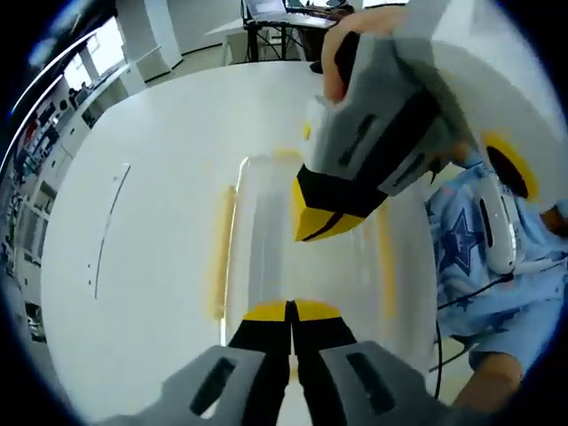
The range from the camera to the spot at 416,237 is 220 mm.
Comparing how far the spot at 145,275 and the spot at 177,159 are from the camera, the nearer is the spot at 145,275.
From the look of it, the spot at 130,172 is 282 mm from the camera.
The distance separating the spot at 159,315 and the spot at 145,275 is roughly 62 mm.
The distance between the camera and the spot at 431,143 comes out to 71 mm.
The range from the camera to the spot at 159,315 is 177 mm.
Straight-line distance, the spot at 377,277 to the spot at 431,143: 176 mm.
